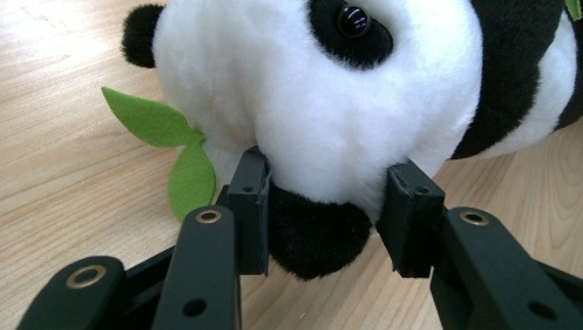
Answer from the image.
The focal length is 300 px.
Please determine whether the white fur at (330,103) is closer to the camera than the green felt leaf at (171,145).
Yes.
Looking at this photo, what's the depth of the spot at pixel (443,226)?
7.3 cm.
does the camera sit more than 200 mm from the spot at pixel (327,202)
No.
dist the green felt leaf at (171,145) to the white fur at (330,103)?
8.0 cm.
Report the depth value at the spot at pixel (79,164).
13.7 cm.
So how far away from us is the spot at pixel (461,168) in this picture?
20.7 cm.
